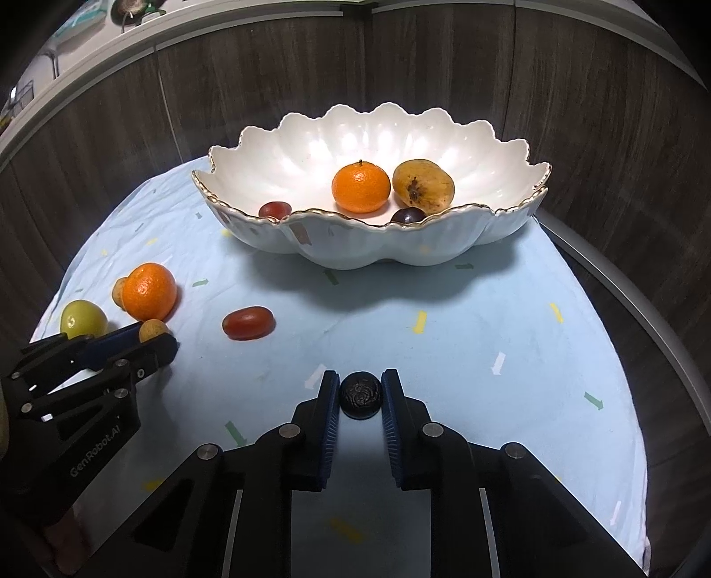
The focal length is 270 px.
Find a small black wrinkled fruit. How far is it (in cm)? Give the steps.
Location: (360, 395)
Edges: (361, 371), (361, 420)
Size in pixels = 420 - 371 = 49 px
Actual size ≈ 2.2 cm
Depth = focal length * actual size / size in pixels = 270 * 2.2 / 49 = 12.1 cm
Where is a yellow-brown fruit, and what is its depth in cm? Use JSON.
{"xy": [423, 186], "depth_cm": 17.9}
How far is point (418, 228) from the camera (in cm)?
10.9
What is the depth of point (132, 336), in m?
0.130
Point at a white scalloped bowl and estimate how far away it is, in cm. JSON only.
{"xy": [356, 249], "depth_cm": 12.3}
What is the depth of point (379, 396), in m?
0.116
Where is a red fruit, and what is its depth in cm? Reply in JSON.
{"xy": [276, 209], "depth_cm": 19.3}
